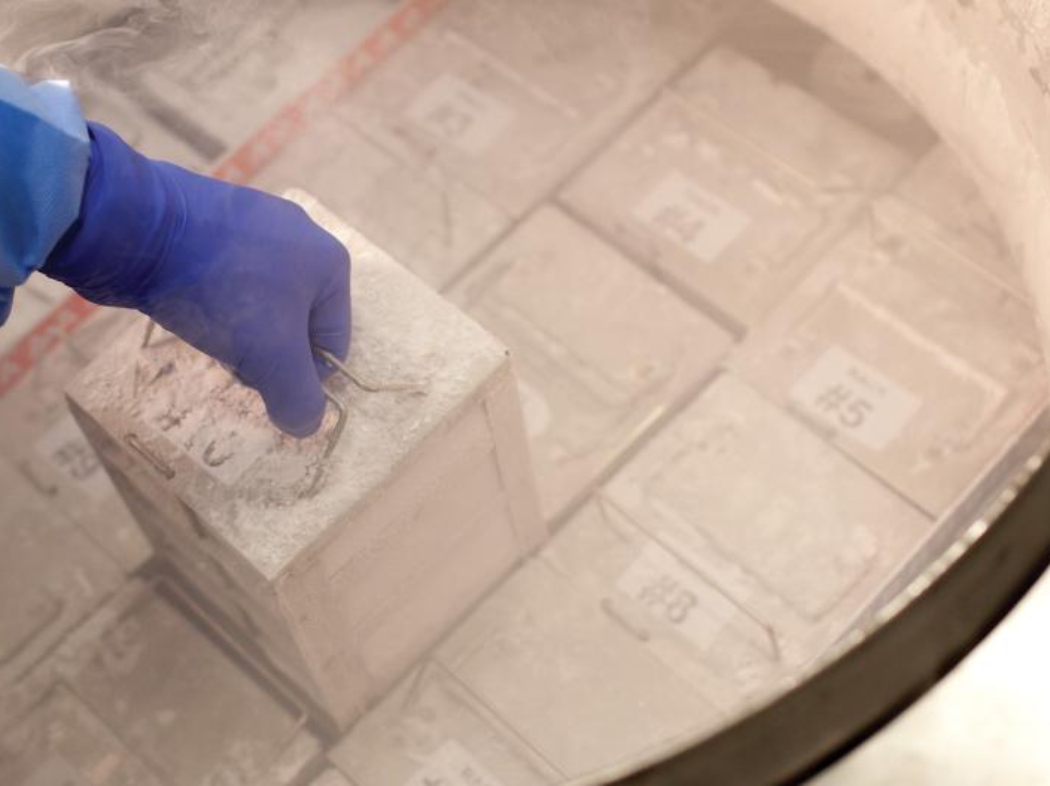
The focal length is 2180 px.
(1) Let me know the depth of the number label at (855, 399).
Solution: 104.1 cm
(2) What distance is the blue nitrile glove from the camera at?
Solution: 88.4 cm
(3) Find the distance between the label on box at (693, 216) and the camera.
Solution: 110.3 cm
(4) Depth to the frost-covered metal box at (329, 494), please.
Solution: 88.8 cm
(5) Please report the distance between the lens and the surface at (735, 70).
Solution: 114.0 cm
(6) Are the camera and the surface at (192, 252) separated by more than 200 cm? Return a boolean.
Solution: false
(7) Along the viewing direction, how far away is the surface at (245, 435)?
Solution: 92.4 cm
